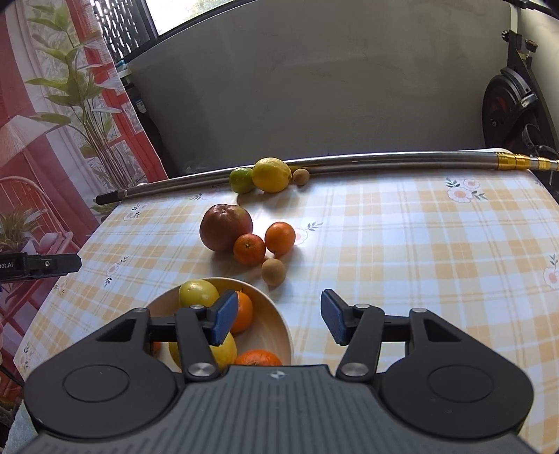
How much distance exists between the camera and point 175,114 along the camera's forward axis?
4.914ft

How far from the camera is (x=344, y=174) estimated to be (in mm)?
408

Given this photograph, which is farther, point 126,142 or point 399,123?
point 399,123

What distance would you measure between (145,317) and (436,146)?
155.1cm

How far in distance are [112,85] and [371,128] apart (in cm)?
128.2

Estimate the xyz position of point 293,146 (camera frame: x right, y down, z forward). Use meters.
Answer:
(0.097, -0.497, 1.488)

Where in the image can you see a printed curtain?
(52, 139)

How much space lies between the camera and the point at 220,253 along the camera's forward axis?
13.57 inches

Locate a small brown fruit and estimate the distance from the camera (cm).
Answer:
[273,271], 27.1 cm

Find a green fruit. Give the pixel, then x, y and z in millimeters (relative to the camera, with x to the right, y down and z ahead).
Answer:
(241, 180), at (-60, -84, 426)

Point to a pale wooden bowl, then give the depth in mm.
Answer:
[276,324], 222 mm

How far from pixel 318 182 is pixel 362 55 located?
1054 mm

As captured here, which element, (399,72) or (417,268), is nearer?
(417,268)

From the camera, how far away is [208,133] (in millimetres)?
1553

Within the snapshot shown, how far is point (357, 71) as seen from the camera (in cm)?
108.7

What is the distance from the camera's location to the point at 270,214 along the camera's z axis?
382 mm

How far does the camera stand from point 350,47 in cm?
100.9

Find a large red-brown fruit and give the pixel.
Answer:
(225, 227)

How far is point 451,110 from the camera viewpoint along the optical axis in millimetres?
1039

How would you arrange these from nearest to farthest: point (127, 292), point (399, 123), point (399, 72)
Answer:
point (127, 292) < point (399, 72) < point (399, 123)

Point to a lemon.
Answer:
(271, 174)

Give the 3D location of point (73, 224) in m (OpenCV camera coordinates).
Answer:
(-0.742, -0.023, 0.738)

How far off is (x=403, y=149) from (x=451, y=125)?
1.064 feet
